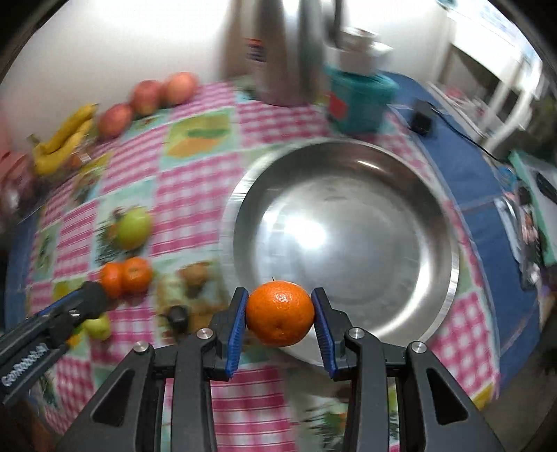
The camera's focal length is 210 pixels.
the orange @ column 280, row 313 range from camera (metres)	0.097
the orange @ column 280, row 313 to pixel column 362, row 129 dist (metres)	0.284
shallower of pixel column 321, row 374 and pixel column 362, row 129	pixel column 321, row 374
